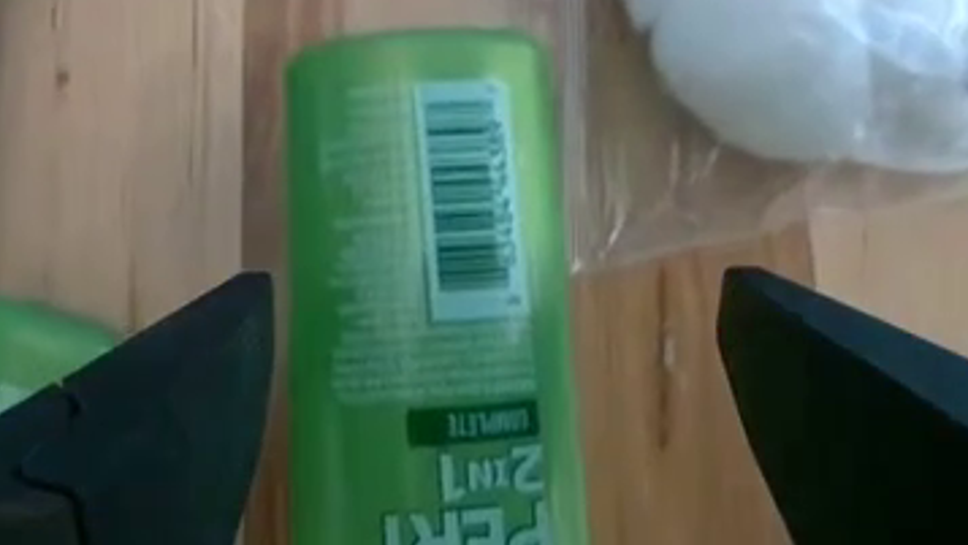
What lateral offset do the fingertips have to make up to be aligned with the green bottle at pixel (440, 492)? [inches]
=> 0.4 inches to the left, roughly.
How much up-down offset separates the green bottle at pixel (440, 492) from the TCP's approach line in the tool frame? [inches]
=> Approximately 0.7 inches down.
